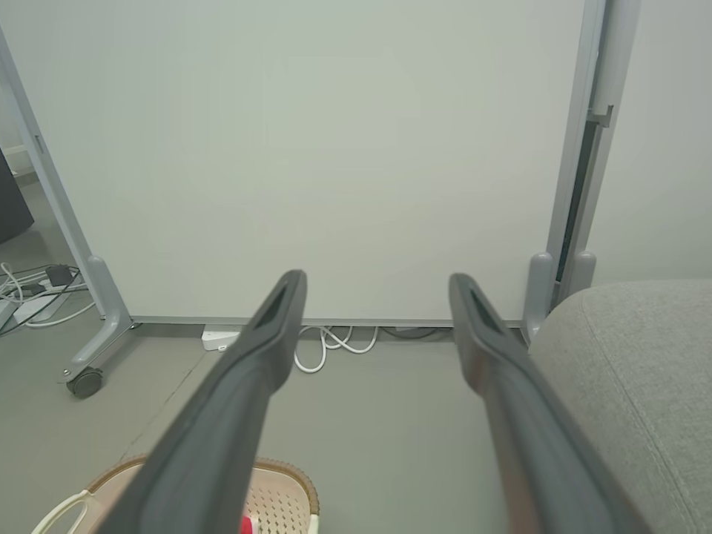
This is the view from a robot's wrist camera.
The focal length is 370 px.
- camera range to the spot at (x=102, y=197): 0.760m
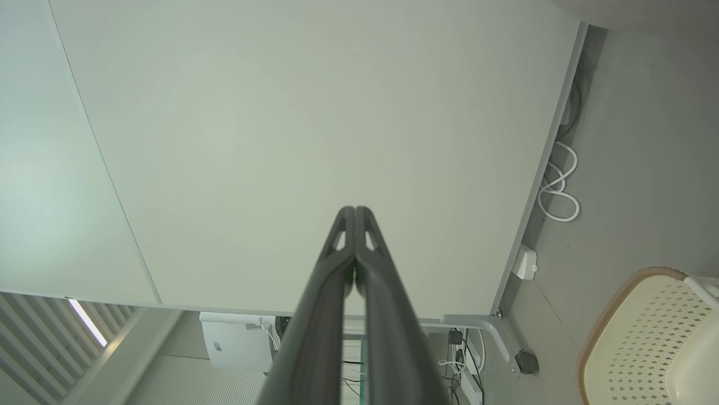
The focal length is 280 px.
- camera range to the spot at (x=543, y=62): 0.581m
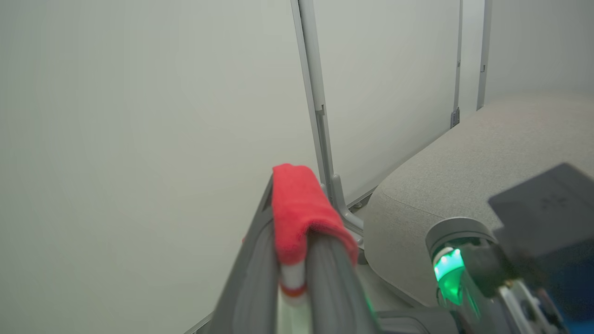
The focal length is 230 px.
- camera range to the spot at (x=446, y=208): 0.418m
